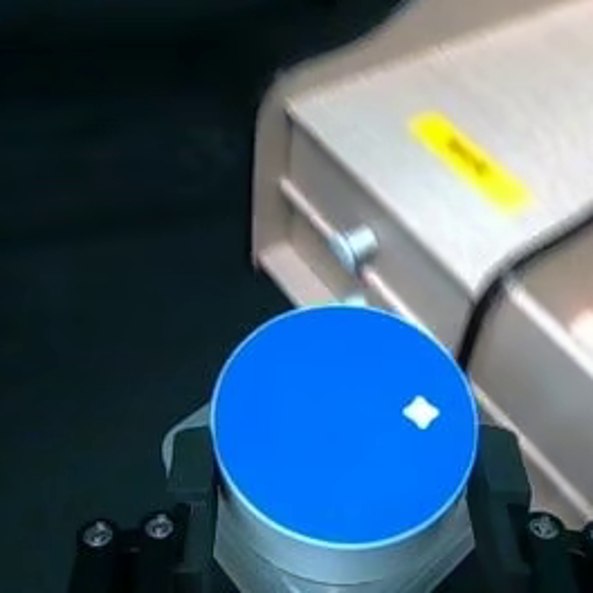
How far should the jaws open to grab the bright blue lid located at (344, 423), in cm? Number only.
4.6
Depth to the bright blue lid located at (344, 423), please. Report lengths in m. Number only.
0.155
